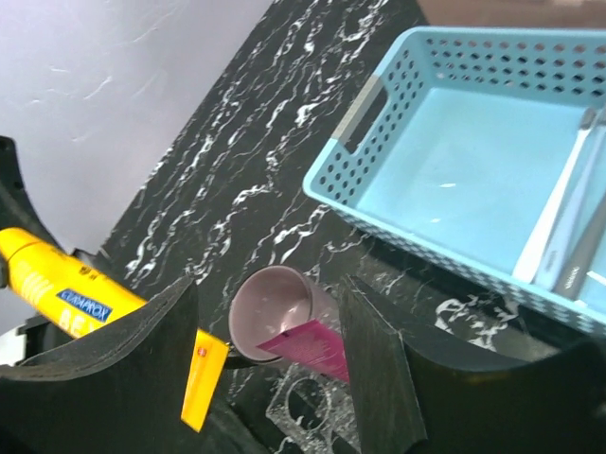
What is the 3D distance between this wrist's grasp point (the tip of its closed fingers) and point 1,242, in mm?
149

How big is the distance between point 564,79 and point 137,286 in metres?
0.58

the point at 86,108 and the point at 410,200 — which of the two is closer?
the point at 410,200

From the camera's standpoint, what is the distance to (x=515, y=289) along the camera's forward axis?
30.1 centimetres

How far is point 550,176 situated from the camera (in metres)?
0.38

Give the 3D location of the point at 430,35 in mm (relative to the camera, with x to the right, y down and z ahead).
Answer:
(127, -192, 421)

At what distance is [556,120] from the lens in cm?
39.7

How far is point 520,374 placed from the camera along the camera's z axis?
0.04 metres

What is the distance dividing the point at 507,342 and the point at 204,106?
61.3 cm

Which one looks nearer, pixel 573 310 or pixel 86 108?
pixel 573 310

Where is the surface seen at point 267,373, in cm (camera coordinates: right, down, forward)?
(-3.8, 15.6, 43.4)

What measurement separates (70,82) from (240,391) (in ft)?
1.81

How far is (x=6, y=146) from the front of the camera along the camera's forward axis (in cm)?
26.4

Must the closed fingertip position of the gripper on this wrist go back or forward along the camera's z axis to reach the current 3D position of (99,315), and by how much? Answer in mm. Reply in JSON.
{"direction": "forward", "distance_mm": 30}

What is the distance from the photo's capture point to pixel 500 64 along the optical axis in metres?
0.40

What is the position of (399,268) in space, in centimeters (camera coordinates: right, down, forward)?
(9.4, 4.1, 41.3)

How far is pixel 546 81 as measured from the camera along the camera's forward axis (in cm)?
38.8

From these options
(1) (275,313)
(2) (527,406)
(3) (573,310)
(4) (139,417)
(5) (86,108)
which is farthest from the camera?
(5) (86,108)

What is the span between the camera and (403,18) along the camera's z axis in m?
0.57

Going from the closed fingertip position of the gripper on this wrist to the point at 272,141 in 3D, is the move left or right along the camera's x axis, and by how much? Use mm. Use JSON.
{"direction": "left", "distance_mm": 27}

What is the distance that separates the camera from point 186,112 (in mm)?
788

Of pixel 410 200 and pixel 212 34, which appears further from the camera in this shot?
pixel 212 34

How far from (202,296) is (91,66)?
0.43 m

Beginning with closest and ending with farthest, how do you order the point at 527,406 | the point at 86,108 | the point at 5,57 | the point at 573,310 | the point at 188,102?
the point at 527,406, the point at 573,310, the point at 5,57, the point at 86,108, the point at 188,102

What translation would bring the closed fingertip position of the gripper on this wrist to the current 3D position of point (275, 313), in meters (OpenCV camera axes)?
(-0.011, 0.071, 0.275)

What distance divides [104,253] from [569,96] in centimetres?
69.1

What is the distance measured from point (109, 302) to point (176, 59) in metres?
0.67
